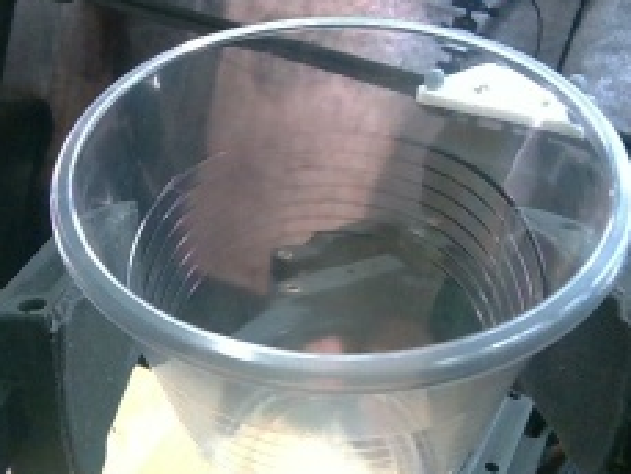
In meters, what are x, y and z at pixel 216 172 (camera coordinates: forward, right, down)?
(0.125, -0.021, -0.014)

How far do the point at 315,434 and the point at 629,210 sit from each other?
4.5 centimetres

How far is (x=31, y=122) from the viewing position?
143.5 centimetres

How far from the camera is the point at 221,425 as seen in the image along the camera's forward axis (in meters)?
0.075

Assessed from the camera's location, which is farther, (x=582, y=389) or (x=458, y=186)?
(x=458, y=186)

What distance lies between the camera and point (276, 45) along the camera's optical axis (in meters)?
0.111

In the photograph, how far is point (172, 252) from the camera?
121 mm

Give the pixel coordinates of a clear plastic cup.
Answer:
(329, 312)

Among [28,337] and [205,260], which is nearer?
[28,337]

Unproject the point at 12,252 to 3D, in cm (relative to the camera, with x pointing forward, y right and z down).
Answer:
(150.9, -79.7, 4.0)

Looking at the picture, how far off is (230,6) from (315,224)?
1.335m

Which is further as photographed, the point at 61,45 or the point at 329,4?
the point at 61,45

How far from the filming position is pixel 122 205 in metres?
0.091

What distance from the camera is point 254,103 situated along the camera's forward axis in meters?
0.119

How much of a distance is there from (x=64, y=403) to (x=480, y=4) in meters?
1.293

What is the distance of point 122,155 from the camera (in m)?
0.091

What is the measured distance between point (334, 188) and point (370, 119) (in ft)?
0.068

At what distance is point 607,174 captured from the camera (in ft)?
0.256
